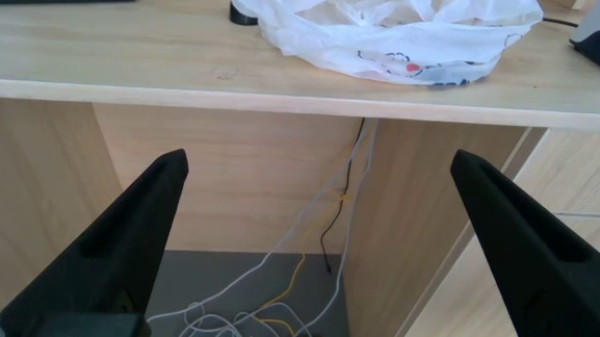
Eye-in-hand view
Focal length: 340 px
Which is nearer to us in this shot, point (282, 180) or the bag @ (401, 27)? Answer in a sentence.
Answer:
Out of point (282, 180) and the bag @ (401, 27), closest to the camera is the bag @ (401, 27).
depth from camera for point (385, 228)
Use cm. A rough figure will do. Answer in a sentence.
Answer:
The distance between the lens and point (385, 228) is 81 cm.
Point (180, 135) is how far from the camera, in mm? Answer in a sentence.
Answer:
Along the camera's viewing axis, point (180, 135) is 909 mm out.
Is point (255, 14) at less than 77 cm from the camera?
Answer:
Yes.
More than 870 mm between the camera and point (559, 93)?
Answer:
No.
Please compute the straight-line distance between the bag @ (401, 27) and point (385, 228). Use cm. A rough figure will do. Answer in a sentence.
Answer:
The direct distance between the bag @ (401, 27) and point (385, 228) works out to 55 cm.
